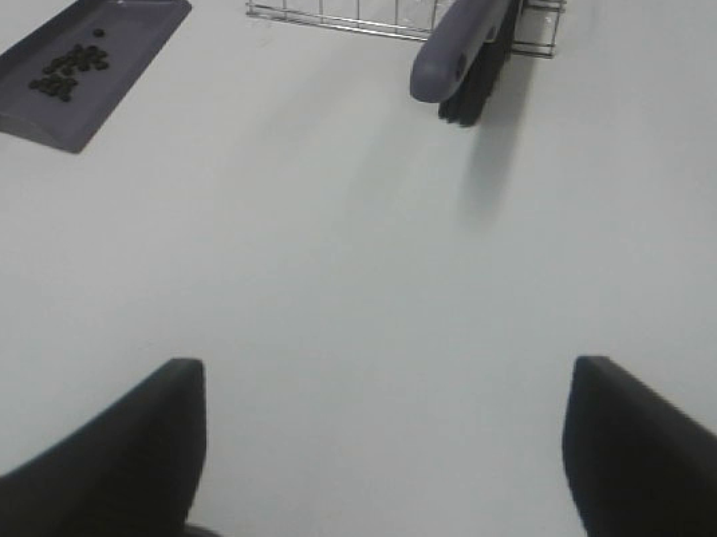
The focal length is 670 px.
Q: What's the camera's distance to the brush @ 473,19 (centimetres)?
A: 42.6
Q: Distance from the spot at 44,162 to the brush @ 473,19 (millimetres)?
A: 337
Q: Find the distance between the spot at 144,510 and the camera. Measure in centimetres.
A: 9.5
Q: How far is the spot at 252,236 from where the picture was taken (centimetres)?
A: 47.5
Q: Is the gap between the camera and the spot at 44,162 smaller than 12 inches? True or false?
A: false
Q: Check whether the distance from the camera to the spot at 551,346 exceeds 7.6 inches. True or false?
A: true
